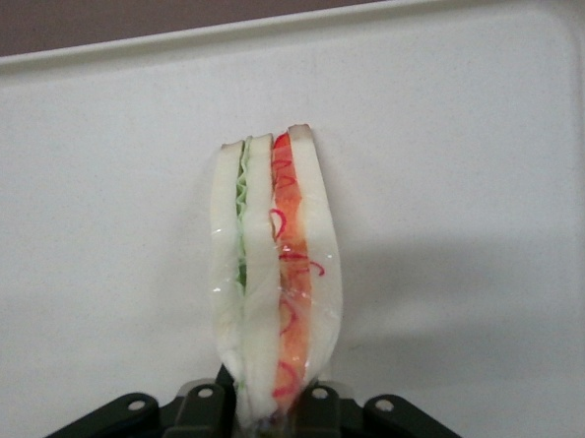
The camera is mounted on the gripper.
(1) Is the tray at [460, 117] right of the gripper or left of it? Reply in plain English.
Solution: The tray? right.
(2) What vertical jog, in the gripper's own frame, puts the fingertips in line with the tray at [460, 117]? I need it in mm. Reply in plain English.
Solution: Move 109 millimeters up.
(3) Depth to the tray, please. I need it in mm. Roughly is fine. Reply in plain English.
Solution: Roughly 197 millimeters from the viewpoint.
